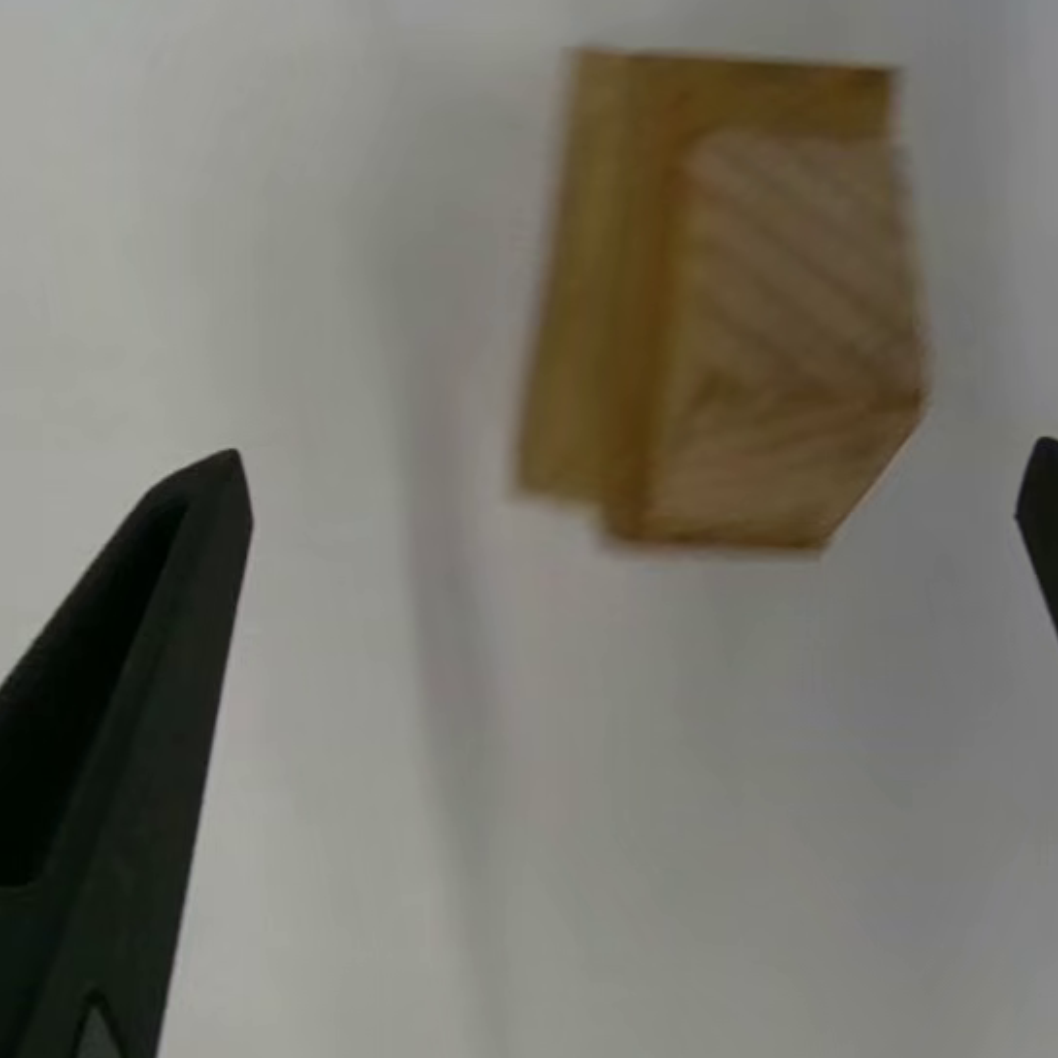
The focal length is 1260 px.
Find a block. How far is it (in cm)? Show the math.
Position in the image: (725, 395)
Edge pixels: (714, 544), (746, 60)
Apparent size = √((746 - 714)² + (544 - 60)²) = 485 px
Real size ≈ 5.7 cm
Distance from the camera = focal length × real size / apparent size = 1260 × 5.7 / 485 = 14.8 cm
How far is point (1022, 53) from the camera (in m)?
0.180
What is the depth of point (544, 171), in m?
0.186
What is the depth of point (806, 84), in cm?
13.9
